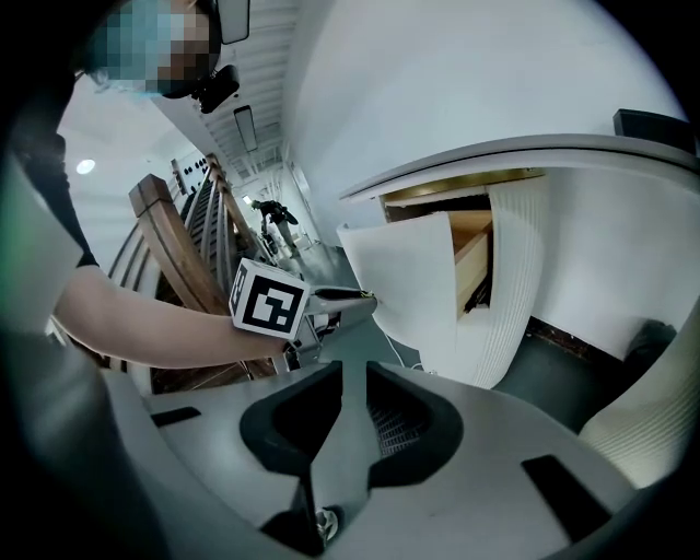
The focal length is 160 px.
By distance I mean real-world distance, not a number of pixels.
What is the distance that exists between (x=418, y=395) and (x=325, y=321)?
148 mm

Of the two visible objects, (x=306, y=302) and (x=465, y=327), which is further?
(x=465, y=327)

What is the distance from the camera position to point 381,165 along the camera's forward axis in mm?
962

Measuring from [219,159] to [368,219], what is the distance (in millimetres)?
2926

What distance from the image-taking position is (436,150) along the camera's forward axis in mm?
592

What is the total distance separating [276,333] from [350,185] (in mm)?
1604

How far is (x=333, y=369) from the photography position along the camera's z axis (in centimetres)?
9.5

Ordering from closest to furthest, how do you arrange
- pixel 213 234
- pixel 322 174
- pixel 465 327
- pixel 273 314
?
pixel 273 314, pixel 465 327, pixel 213 234, pixel 322 174

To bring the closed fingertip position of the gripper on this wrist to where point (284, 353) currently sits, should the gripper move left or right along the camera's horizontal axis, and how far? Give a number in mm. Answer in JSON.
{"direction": "left", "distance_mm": 80}

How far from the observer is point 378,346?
2.981 feet

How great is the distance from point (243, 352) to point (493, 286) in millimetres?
402

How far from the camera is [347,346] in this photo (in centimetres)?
99.6

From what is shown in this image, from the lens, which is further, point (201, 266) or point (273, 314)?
point (201, 266)

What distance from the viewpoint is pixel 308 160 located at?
193.9 cm

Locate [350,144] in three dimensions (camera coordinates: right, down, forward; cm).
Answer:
(-1.1, -106.9, 108.2)

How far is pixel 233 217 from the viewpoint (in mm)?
2135

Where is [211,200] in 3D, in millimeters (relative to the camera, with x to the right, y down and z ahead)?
(-1414, -810, 1271)

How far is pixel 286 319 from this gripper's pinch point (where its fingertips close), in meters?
0.082

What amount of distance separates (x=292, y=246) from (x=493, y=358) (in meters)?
4.079

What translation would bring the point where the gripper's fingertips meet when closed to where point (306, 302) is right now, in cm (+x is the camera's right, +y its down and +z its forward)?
(-4.5, -2.8, 8.0)

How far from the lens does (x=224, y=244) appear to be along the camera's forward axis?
139.7 centimetres

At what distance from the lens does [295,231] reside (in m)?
4.368

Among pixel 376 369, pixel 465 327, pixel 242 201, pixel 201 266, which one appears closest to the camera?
pixel 376 369

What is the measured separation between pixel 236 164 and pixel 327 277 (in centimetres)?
319.2

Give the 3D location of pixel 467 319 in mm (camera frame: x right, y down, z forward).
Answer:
(254, 86, 314)

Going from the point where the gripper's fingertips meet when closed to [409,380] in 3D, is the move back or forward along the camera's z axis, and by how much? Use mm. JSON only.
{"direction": "back", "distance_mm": 25}

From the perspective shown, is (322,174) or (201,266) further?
(322,174)
